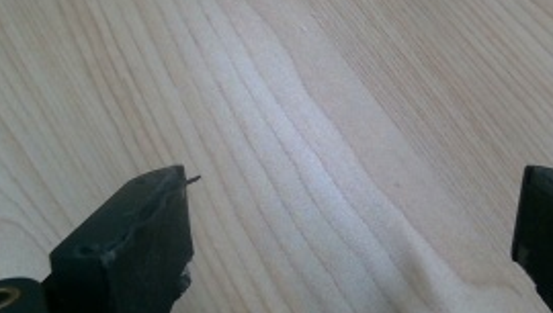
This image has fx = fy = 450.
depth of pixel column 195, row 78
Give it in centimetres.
16.8 centimetres or so.
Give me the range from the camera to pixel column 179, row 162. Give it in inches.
6.2 inches or so.
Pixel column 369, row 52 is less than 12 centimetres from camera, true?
no
